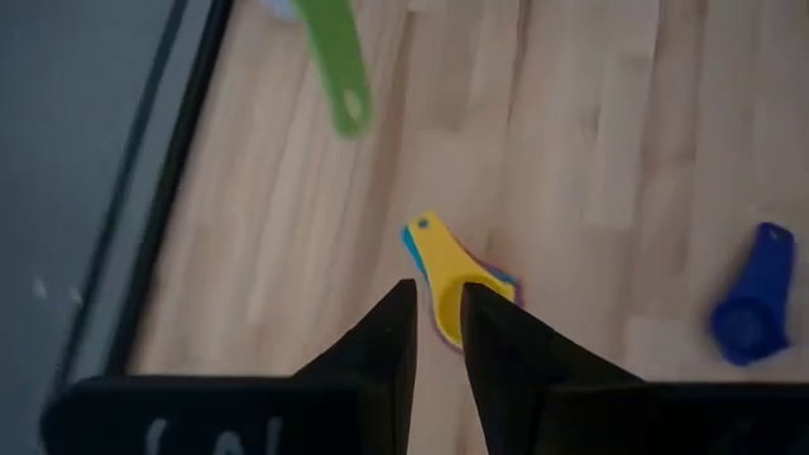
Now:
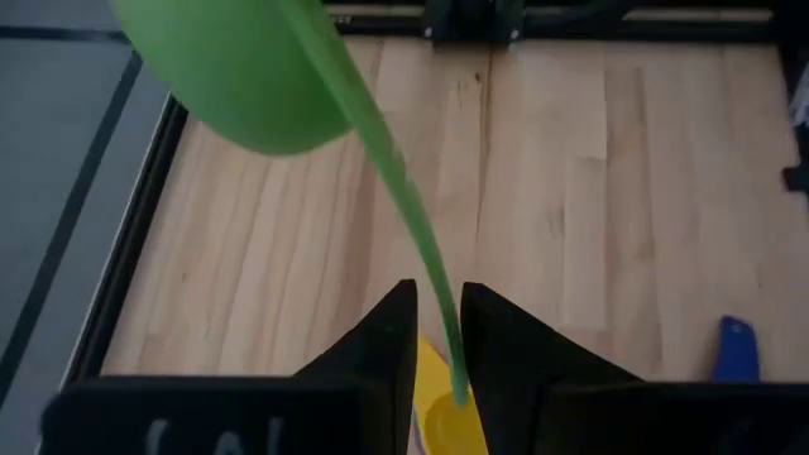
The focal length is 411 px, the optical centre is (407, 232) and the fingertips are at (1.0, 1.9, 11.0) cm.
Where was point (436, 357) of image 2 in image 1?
[455, 245]
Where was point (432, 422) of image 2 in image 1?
[448, 300]
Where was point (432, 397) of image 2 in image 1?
[449, 275]
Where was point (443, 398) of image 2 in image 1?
[460, 278]
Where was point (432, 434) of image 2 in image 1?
[447, 310]
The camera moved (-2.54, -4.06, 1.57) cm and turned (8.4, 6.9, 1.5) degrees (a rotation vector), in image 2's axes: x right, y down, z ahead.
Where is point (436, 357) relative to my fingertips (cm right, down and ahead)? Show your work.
Match in image 1: (455, 245)
Lens distortion: small
Corrected for the turn = (455, 245) rotated by (-8.4, -6.9, -1.5) degrees = (407, 305)
Shift in y = 305 − 357 = -52 px
Pixels from centre = 305 − 232 = 73 px
Depth = (focal length × move down − pixels from centre × move ahead) / shift = (411 × (-4.06) − 73 × 1.57) / (-52) = (-1668.66 − 114.61) / (-52) = -1783.27 / (-52) = 34.3 cm
Right of the camera = (x − centre x) × depth / focal length = (436 − 407) × 34.3 / 411 = 2.4 cm
Down from the camera = (y − centre y) × depth / focal length = (357 − 232) × 34.3 / 411 = 10.4 cm
Offset = (right, down, depth) − fingertips = (2.4, 10.4, 34.3) − (1.0, 1.9, 11.0) = (1.4, 8.5, 23.3) cm
Between the fingers? no
